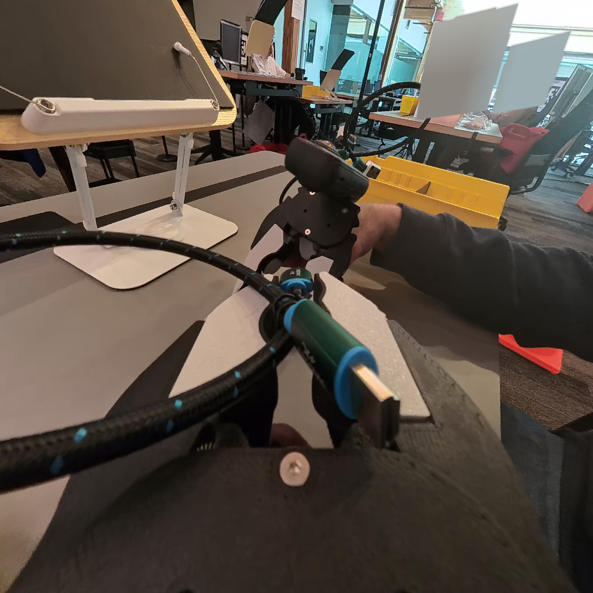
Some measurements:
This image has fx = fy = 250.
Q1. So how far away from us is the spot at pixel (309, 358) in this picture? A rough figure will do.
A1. Depth: 3 inches.

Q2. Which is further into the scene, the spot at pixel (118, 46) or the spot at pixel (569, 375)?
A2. The spot at pixel (569, 375) is deeper.

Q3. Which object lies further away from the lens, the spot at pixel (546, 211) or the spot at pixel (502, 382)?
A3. The spot at pixel (546, 211), I'd say.

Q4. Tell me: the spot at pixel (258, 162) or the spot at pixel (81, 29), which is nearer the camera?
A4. The closer one is the spot at pixel (81, 29).

